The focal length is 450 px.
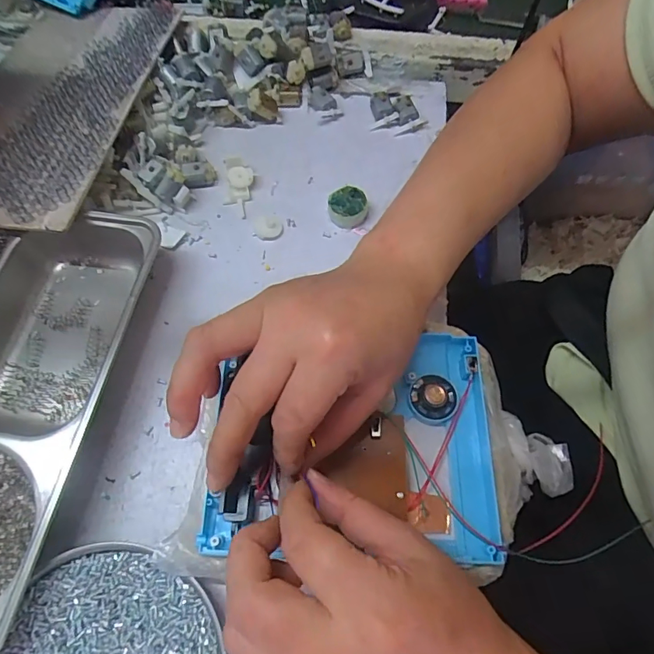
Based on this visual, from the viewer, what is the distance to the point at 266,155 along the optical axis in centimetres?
42.8

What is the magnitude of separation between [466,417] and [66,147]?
0.36 metres

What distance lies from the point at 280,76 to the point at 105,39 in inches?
6.43

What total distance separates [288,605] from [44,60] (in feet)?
1.66

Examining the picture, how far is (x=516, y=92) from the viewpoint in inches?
12.03

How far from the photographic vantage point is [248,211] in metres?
0.39

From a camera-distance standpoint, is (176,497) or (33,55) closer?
(176,497)

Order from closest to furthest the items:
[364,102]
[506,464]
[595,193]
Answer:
[506,464] < [364,102] < [595,193]

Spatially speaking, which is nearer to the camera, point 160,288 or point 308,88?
point 160,288

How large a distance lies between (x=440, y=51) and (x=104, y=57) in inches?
12.90

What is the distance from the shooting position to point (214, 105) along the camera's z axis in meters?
0.42

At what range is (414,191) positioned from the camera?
0.27 m

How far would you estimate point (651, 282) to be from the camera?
0.769 feet

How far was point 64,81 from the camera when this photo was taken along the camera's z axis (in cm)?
39.2

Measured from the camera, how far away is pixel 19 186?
0.34 meters

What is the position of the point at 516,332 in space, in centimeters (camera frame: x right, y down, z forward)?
(16.9, 0.5, 40.5)

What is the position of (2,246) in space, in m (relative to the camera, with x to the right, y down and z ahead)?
(-0.241, -0.060, 0.337)

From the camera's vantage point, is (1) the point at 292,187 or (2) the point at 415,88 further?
(2) the point at 415,88

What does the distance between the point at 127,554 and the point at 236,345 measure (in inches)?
5.88

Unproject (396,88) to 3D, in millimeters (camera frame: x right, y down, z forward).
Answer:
(70, -240, 457)

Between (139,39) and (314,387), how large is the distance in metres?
0.41

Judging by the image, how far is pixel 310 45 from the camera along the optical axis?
1.454ft

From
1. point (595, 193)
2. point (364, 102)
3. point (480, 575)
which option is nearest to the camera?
point (480, 575)
